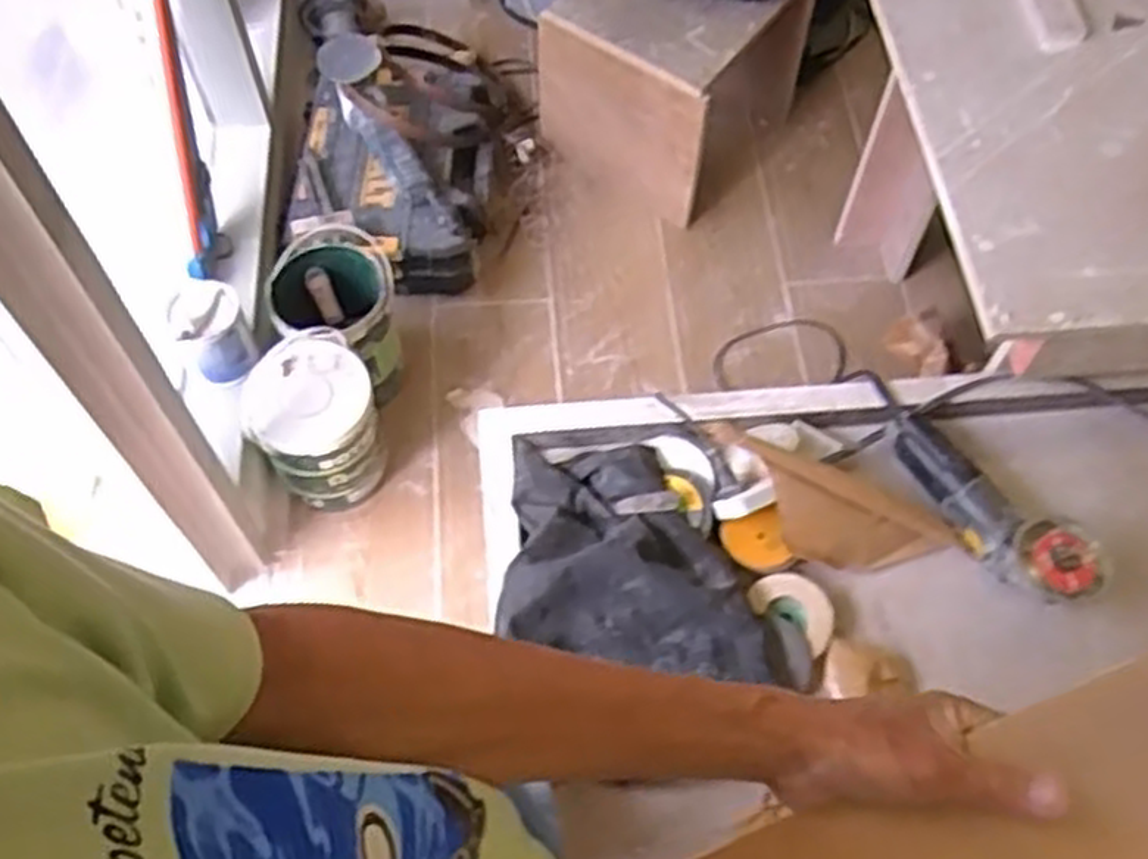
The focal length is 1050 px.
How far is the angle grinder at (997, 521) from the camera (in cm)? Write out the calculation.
Edges: (892, 444), (1098, 590)
Physical size ≈ 27.9 cm
Size in pixels = sqrt((1098 - 892)^2 + (590 - 444)^2) = 252 px
Distance = focal length * physical size / size in pixels = 1050 * 27.9 / 252 = 116.2 cm
